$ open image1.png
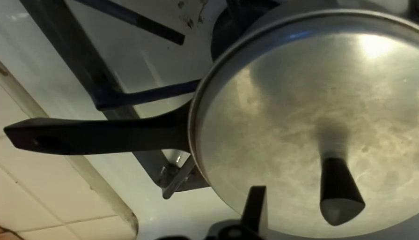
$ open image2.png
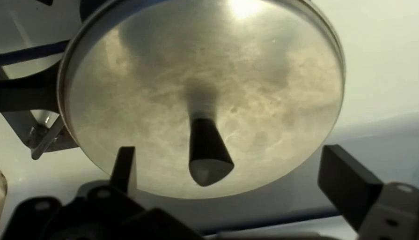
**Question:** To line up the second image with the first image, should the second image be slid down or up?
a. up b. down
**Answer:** b.

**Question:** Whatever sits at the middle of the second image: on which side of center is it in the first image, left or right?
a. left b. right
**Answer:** b.

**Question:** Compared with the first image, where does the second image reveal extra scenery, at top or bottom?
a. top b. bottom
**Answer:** b.

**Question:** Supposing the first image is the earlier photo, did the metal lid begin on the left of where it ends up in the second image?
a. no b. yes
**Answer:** a.

